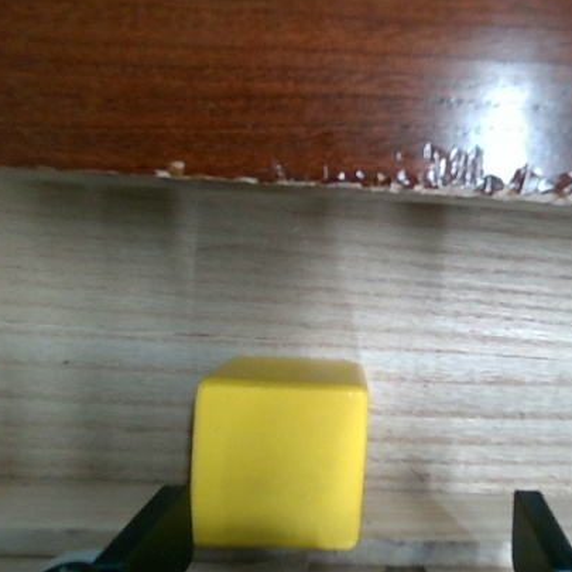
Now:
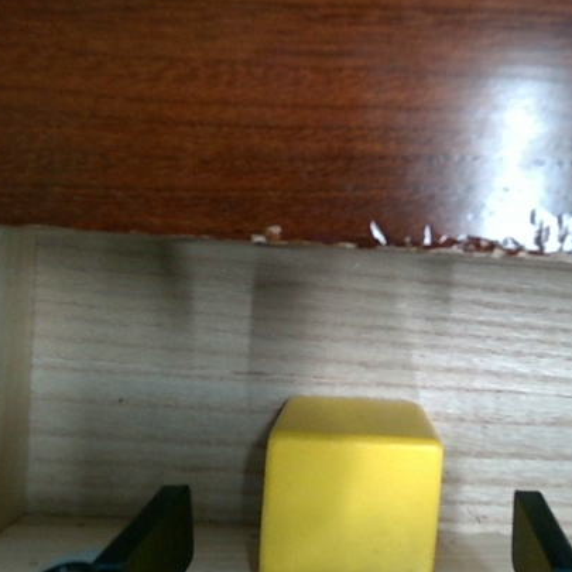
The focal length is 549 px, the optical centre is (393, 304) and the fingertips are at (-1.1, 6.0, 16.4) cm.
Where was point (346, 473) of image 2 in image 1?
[273, 419]
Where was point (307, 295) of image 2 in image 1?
[248, 258]
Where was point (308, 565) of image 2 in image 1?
[238, 512]
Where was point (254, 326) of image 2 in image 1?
[197, 288]
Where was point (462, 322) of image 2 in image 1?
[401, 283]
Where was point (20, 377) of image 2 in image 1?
out of view
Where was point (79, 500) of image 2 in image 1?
[26, 461]
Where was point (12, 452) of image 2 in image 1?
out of view
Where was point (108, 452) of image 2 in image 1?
[54, 414]
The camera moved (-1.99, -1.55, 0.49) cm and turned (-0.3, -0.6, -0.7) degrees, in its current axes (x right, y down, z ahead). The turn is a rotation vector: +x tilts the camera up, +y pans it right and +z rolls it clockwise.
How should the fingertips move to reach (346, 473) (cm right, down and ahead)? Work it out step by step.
Same point in image 1: (273, 419)
Lens distortion: small
With the camera's turn undone = (273, 419) rotated by (0.3, 0.6, 0.7) degrees = (278, 414)
Parallax in x = 278 - 346 = -68 px
Pixels from centre = 278 - 393 = -115 px
Depth = (focal length * move right - pixels from centre * move ahead) / parallax = (549 * (-1.99) - (-115) * 0.49) / (-68) = (-1092.51 - (-56.35)) / (-68) = -1036.16 / (-68) = 15.2 cm
Right of the camera = (x - centre x) * depth / focal length = (346 - 393) * 15.2 / 549 = -1.3 cm
Down from the camera = (y - centre y) * depth / focal length = (473 - 304) * 15.2 / 549 = 4.7 cm
From the fingertips = (right, down, depth) - fingertips = (-1.3, 4.7, 15.2) - (-1.1, 6.0, 16.4) = (-0.2, -1.3, -1.2) cm
Between the fingers? maybe
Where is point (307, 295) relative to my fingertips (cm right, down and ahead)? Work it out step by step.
Same point in image 1: (248, 258)
Lens distortion: small
With the camera's turn undone = (248, 258) rotated by (0.3, 0.6, 0.7) degrees = (255, 254)
Parallax in x = 255 - 307 = -52 px
Pixels from centre = 255 - 393 = -138 px
Depth = (focal length * move right - pixels from centre * move ahead) / parallax = (549 * (-1.99) - (-138) * 0.49) / (-52) = (-1092.51 - (-67.62)) / (-52) = -1024.89 / (-52) = 19.7 cm
Right of the camera = (x - centre x) * depth / focal length = (307 - 393) * 19.7 / 549 = -3.1 cm
Down from the camera = (y - centre y) * depth / focal length = (295 - 304) * 19.7 / 549 = -0.3 cm
From the fingertips = (right, down, depth) - fingertips = (-3.1, -0.3, 19.7) - (-1.1, 6.0, 16.4) = (-2.0, -6.3, 3.3) cm
Between the fingers? no
